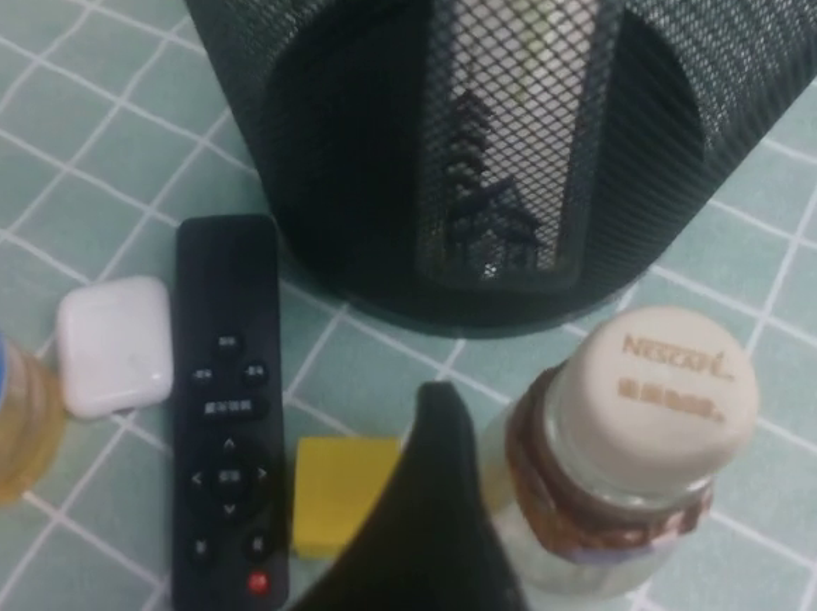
(1) Before I do anything, I need to know how wide the white case is.
Solution: 4.4 cm
(2) Depth to the white case, please.
Solution: 33.0 cm
(3) What's the z-distance of the cap from the camera?
Solution: 15.6 cm
